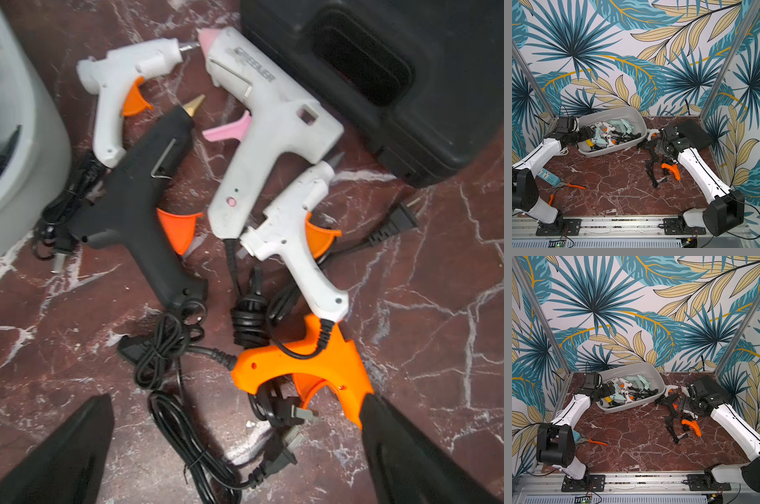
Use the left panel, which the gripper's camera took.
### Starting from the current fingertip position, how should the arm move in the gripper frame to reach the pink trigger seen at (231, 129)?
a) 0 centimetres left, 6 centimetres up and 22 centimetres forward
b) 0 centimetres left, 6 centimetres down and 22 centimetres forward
a

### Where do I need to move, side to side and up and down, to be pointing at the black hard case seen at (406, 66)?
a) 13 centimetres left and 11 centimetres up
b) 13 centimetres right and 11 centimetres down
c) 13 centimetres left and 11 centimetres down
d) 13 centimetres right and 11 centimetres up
d

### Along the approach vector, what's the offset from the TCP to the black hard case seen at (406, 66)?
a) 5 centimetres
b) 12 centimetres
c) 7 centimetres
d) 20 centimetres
d

